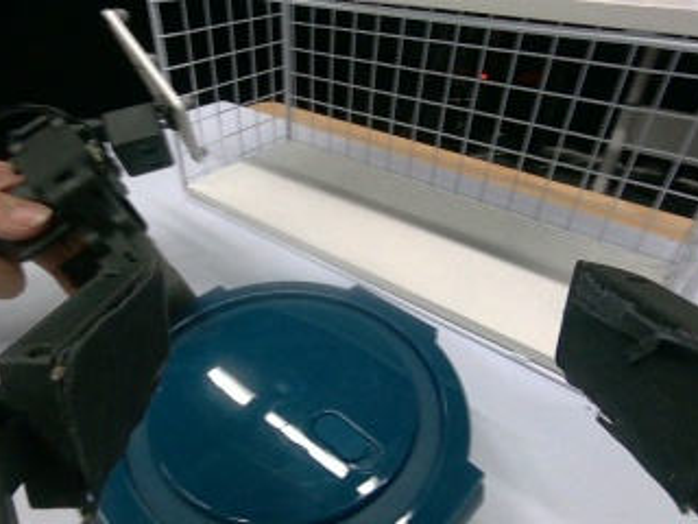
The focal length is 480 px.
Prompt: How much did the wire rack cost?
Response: I can't tell from the picture.

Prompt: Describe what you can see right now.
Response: A round, glossy dark blue-green lid sits between black gripper jaws, with a wire rack with a pale base behind it and a hand holding a black device on the left.

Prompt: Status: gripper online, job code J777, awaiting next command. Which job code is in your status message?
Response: The job code is J777.

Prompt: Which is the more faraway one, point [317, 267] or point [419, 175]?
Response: My answer is point [419, 175].

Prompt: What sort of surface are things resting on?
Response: They are on a white or pale tabletop.

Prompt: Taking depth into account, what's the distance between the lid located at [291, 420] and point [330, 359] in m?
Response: Roughly 0.035 m.

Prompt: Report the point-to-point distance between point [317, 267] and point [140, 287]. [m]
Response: Estimated: 0.300 m.

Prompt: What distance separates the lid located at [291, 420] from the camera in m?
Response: 0.186 m or so.

